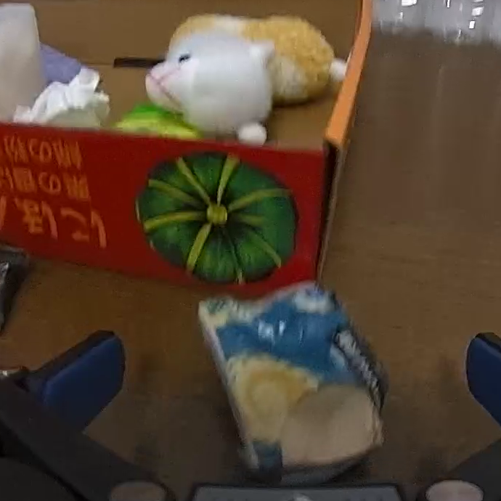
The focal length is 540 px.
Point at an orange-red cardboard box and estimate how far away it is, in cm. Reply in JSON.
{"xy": [234, 214], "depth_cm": 18.9}
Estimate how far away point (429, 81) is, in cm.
41.3
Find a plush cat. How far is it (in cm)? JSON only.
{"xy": [210, 77], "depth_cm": 25.4}
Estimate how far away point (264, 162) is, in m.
0.174
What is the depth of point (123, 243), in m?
0.208
